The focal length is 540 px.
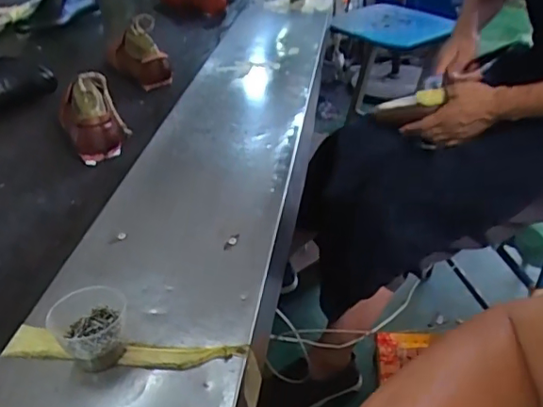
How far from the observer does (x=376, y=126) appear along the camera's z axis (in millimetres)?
1112

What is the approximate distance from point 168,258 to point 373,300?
60.2cm

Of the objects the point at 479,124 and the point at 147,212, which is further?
the point at 479,124

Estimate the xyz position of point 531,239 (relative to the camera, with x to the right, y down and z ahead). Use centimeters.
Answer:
(56.2, 7.9, 116.6)

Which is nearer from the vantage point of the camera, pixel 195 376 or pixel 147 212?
pixel 195 376

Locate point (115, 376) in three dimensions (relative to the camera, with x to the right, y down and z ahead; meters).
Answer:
(-0.134, 0.149, 0.463)

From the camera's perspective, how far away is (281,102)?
1.003m

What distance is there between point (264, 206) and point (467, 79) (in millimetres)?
660

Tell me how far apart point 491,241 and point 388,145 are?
0.274m

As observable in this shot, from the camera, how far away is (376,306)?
1128 mm

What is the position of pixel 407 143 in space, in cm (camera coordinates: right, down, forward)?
(27.6, -12.1, 109.3)

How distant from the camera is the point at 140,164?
74.6 centimetres

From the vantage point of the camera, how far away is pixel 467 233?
1.003 meters

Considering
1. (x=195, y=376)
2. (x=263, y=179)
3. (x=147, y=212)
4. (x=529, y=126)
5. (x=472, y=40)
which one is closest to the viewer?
(x=195, y=376)

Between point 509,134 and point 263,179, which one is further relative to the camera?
point 509,134

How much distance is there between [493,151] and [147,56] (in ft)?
2.317

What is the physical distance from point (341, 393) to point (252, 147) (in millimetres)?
728

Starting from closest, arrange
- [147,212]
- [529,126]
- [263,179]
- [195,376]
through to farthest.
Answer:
[195,376] → [147,212] → [263,179] → [529,126]

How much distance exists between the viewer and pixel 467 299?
5.023 feet

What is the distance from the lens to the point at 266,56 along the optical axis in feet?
4.250

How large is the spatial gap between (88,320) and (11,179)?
1.469ft

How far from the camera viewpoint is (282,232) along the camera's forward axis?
84.0 cm

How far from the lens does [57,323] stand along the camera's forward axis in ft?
1.586
